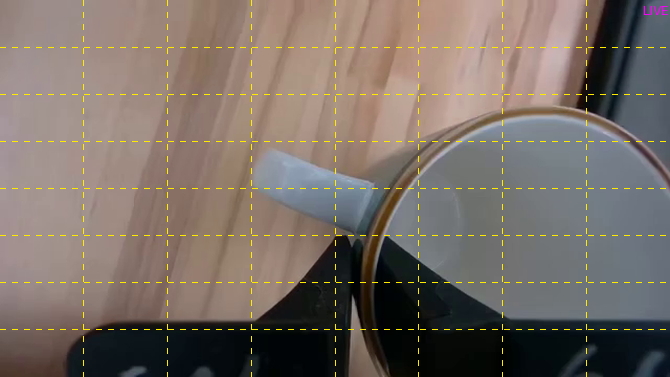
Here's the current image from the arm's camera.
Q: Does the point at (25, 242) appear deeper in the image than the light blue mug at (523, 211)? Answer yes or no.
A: Yes
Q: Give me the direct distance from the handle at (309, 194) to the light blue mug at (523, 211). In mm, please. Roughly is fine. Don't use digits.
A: Eighty-four millimetres
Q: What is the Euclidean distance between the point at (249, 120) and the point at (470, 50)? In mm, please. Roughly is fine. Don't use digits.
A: One hundred sixty-five millimetres
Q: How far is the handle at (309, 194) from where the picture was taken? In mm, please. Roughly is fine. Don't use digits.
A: One hundred six millimetres
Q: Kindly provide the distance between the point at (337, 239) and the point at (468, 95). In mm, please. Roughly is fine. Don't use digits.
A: One hundred eighty-nine millimetres
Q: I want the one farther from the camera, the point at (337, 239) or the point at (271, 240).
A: The point at (271, 240)
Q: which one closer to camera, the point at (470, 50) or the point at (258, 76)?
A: The point at (258, 76)
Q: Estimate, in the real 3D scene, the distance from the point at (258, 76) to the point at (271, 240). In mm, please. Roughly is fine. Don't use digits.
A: Ninety-six millimetres
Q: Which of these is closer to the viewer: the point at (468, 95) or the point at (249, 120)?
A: The point at (249, 120)
